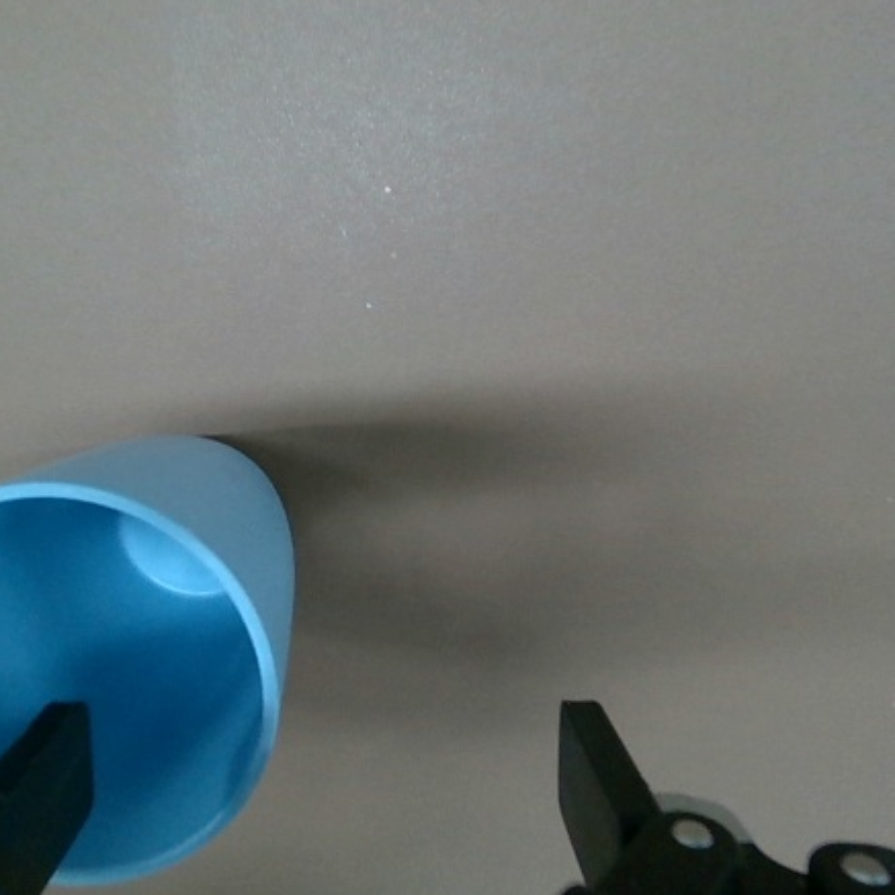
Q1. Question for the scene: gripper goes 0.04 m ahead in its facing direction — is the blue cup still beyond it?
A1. Yes.

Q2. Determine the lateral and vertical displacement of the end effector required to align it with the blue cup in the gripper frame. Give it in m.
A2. Left by 0.068 m; up by 0.007 m.

